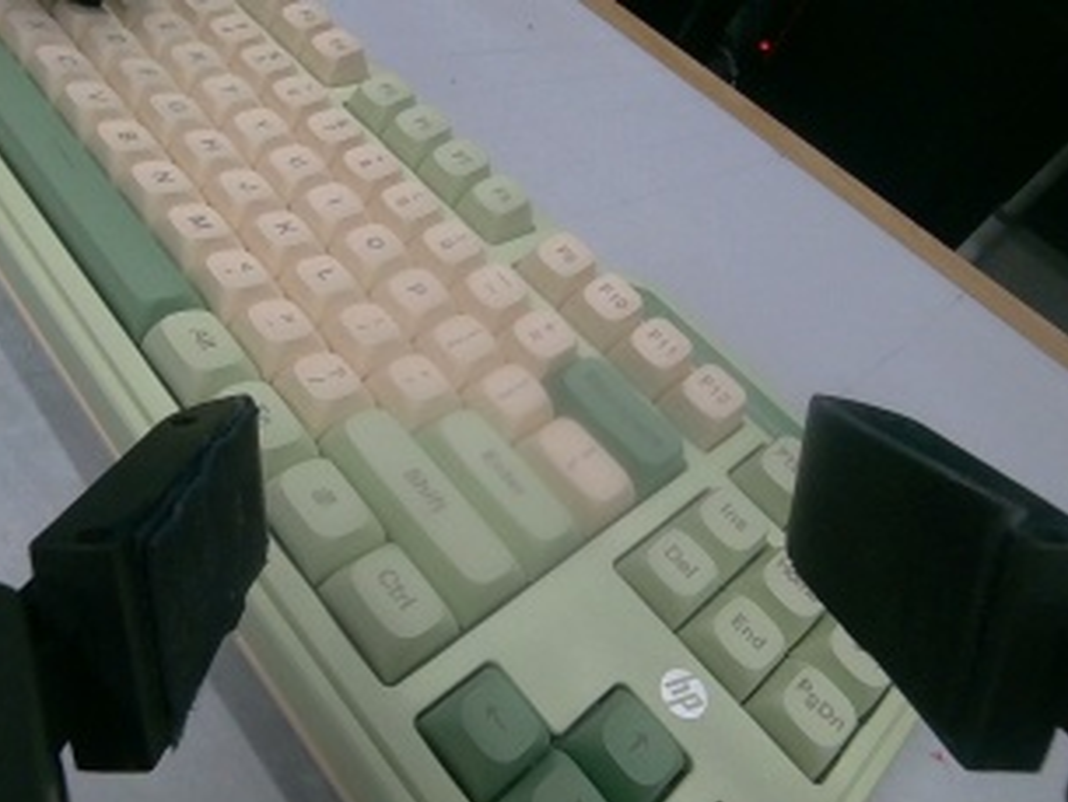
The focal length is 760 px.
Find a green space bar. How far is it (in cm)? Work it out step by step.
Position in the image: (138, 278)
Edge pixels: (35, 202), (94, 158)
Size in pixels = sqrt((94 - 35)^2 + (202 - 158)^2) = 74 px
Physical size: about 1.8 cm
Distance = focal length * physical size / size in pixels = 760 * 1.8 / 74 = 18.5 cm
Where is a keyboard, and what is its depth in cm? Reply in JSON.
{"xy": [555, 656], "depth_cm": 15.0}
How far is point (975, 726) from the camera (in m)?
0.07
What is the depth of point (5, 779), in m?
0.05
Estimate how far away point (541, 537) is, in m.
0.16
